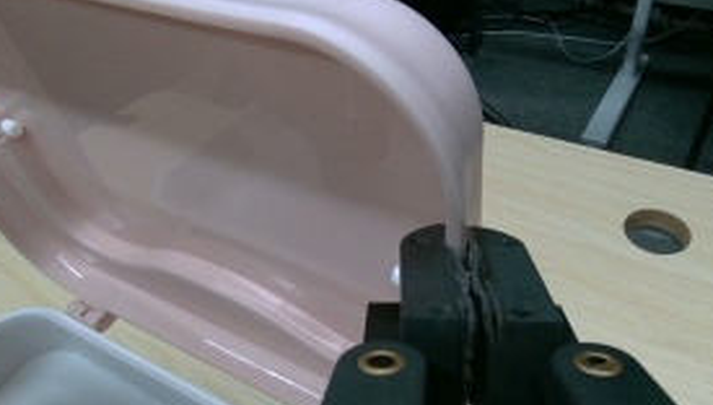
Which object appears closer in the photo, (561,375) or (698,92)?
(561,375)

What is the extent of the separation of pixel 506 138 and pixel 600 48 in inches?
58.47

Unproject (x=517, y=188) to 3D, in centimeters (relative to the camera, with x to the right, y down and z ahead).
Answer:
(13.7, -1.2, 47.2)

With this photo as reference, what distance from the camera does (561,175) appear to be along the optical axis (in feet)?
1.56

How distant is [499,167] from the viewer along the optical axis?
493 millimetres

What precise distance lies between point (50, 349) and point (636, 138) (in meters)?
1.50

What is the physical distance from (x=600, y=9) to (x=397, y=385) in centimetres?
214.4

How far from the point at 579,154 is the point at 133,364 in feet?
1.32

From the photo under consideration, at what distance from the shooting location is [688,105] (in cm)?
152.7

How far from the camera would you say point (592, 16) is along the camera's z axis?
6.315 feet

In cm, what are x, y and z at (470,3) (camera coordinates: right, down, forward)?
(36.3, -62.4, 179.0)

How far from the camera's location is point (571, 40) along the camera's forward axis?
1.85m

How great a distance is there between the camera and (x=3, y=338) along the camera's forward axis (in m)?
0.26

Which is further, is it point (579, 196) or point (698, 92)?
point (698, 92)

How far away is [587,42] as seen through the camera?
1.83m

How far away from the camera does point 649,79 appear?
1638mm

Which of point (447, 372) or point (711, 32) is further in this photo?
point (711, 32)

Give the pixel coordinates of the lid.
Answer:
(250, 172)
